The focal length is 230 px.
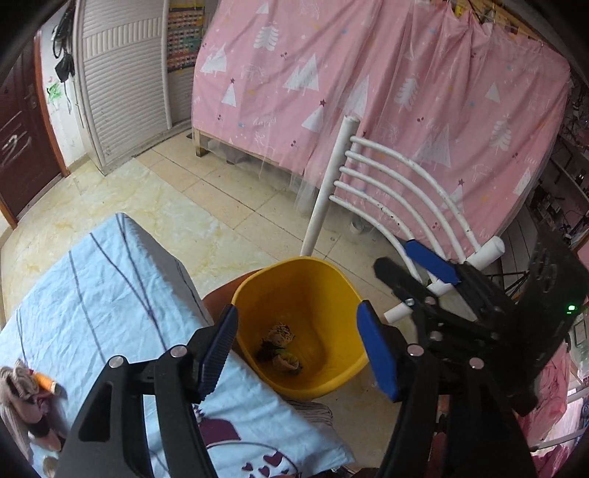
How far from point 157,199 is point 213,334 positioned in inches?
59.93

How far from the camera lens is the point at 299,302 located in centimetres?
51.3

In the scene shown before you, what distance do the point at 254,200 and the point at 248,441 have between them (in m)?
1.343

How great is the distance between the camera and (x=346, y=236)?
1.329m

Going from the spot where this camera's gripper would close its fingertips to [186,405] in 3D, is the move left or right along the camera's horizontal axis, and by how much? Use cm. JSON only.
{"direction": "left", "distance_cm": 3.1}

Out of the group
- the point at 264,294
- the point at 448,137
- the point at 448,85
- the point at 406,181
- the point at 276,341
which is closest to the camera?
the point at 406,181

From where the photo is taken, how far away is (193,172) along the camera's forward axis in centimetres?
146.0

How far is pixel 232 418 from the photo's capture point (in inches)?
6.24

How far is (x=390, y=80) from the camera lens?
0.712 meters

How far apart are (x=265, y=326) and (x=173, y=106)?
2.120 meters

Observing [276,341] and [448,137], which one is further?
[448,137]

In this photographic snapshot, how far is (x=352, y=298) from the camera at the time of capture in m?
0.388

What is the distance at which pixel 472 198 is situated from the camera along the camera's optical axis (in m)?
0.841

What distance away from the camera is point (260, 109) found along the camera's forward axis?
1.076 meters

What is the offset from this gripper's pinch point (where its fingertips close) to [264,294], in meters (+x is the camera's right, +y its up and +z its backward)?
(-0.062, -0.052, -0.307)

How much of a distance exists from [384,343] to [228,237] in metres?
1.191

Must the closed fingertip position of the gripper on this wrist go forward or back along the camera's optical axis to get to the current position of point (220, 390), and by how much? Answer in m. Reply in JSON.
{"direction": "forward", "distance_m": 0.043}

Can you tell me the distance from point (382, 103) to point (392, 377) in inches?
42.12

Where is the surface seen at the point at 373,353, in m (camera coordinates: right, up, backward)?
(0.034, -0.045, -0.087)

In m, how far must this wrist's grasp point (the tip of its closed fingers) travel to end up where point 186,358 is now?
0.073

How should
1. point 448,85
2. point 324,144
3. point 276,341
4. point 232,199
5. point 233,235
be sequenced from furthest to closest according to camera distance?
point 232,199 → point 233,235 → point 324,144 → point 448,85 → point 276,341

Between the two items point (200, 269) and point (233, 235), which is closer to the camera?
point (200, 269)

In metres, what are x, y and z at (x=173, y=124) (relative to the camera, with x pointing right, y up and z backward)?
(-1.177, 1.209, -1.686)

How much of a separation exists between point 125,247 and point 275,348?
38.7cm

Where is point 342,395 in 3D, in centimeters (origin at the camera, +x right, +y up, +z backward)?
(19.4, -60.2, -78.5)

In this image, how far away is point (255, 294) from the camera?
408mm

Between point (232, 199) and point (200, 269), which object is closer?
point (200, 269)
